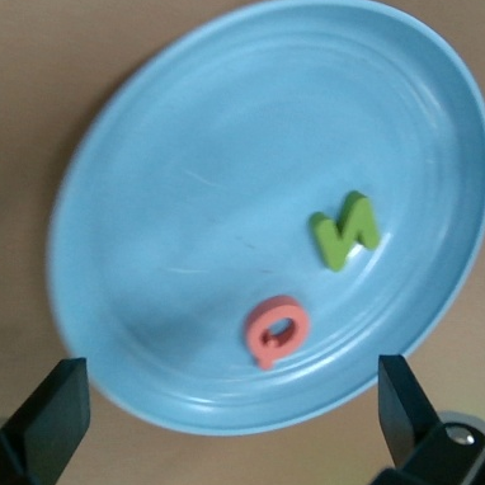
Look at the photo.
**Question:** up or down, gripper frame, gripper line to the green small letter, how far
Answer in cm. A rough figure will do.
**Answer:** Up 4 cm.

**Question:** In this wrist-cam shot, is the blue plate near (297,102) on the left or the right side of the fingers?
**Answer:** Right.

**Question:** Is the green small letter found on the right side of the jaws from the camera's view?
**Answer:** Yes.

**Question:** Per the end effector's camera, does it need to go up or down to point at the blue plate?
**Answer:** Up.

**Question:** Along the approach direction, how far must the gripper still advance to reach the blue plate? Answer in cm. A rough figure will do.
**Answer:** 5 cm.

